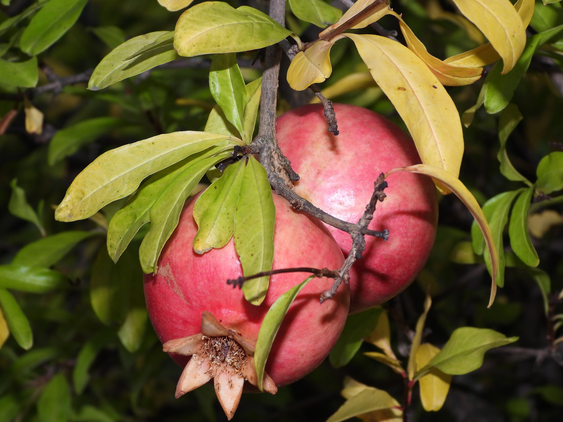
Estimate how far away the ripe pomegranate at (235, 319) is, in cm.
94.6
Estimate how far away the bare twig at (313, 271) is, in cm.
88.5
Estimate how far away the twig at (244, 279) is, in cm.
88.5
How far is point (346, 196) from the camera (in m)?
0.883
